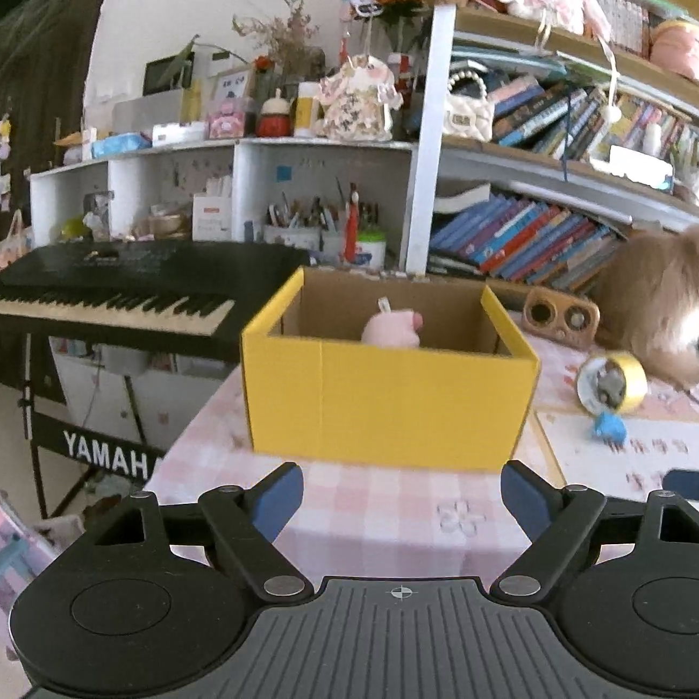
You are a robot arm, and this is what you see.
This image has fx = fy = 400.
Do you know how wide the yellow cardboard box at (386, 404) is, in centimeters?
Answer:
It's about 23.4 cm across.
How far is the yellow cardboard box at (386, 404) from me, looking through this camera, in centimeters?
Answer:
It's 31.5 cm away.
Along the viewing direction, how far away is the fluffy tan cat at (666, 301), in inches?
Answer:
About 23.3 in.
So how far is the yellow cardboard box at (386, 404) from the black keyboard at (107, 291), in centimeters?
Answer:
About 65.0 cm.
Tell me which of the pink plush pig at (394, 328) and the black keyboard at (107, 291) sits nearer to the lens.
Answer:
The pink plush pig is closest.
